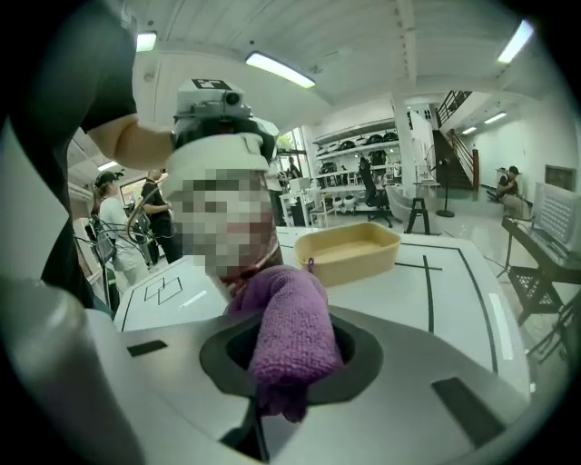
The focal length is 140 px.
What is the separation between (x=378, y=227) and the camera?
0.832 ft

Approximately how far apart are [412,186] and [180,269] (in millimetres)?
3581

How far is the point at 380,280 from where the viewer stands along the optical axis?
0.18 m

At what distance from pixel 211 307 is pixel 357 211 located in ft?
11.85

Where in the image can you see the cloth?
(289, 331)

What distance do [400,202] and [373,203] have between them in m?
1.25

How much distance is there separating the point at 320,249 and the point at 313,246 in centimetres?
1.6

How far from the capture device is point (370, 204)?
2.40 metres

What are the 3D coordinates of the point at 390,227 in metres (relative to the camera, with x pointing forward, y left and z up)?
(2.092, -1.711, 0.133)

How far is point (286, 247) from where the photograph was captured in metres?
0.37

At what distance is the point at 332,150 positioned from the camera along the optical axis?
2.85 metres

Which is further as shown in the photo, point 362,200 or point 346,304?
point 362,200

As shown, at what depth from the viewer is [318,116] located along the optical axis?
312.4 cm

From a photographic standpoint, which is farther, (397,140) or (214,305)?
(397,140)

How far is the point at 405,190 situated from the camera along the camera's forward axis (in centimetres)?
227.3

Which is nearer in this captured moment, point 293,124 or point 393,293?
point 393,293

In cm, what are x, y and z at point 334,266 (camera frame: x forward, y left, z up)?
(18.2, -5.8, -4.3)

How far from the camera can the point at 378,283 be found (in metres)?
0.18
